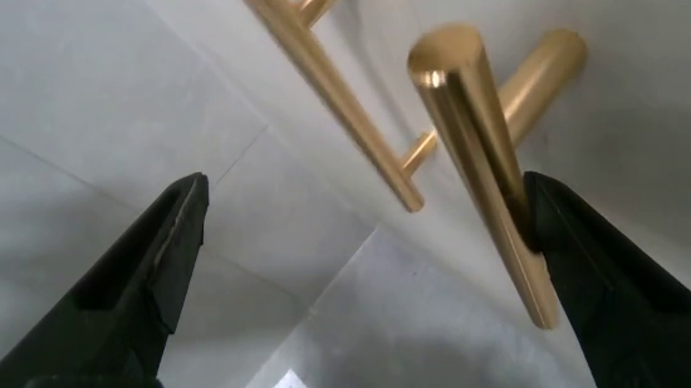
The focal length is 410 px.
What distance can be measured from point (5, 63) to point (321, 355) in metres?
0.654

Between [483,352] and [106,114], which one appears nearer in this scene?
[106,114]

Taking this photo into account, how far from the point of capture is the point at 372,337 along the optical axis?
74.9cm

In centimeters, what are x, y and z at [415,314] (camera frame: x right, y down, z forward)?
(12.3, 21.5, 72.7)

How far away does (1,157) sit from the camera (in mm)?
420

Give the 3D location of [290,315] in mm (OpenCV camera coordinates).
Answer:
(-107, 238, 792)

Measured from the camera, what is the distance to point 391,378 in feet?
2.294

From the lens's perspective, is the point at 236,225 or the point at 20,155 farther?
the point at 236,225

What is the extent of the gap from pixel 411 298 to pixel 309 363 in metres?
0.239

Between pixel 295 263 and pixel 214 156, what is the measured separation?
279 mm

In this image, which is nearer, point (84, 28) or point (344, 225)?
point (84, 28)

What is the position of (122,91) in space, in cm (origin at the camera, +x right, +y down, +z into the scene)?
(-24.2, -11.2, 43.6)

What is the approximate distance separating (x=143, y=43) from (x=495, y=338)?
0.634 m

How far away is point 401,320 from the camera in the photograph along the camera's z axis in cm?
73.4

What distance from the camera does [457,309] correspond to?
698mm

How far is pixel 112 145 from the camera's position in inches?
18.09

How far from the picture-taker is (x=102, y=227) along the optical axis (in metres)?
0.513

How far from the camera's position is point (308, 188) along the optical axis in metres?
0.677

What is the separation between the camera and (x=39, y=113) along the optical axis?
1.325ft

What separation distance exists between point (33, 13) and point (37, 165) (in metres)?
0.167

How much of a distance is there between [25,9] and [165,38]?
121 millimetres
